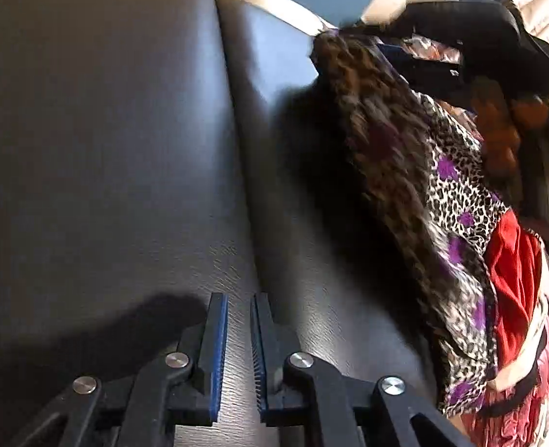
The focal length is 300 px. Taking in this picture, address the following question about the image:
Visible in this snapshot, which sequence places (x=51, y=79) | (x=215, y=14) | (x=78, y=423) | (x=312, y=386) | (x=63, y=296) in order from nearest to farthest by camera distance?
(x=78, y=423), (x=312, y=386), (x=63, y=296), (x=51, y=79), (x=215, y=14)

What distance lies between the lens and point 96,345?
10.4 centimetres

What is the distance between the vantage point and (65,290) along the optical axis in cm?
10.5

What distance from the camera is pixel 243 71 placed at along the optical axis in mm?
255

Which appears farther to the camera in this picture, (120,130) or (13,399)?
(120,130)

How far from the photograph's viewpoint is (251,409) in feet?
0.43

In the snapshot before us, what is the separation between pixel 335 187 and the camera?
0.24 meters

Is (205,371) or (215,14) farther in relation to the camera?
(215,14)

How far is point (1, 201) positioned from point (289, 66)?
29.7cm

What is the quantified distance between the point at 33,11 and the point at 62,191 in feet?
0.62

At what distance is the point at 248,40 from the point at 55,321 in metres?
0.32

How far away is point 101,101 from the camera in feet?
0.51

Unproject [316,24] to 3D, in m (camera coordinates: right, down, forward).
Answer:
(0.129, -0.530, 0.681)

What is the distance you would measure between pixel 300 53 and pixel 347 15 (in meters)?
0.76

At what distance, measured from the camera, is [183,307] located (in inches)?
5.33

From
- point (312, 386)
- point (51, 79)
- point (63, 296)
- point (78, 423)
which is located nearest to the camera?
point (78, 423)

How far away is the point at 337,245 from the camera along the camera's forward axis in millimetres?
211

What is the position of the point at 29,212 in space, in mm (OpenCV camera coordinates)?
(-113, -5, 107)

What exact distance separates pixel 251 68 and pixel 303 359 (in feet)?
0.86

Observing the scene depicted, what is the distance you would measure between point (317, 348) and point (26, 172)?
0.617 feet

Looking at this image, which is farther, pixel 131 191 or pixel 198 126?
pixel 198 126

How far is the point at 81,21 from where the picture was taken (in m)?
0.17

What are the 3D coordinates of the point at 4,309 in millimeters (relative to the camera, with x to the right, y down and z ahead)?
(-110, 37, 84)
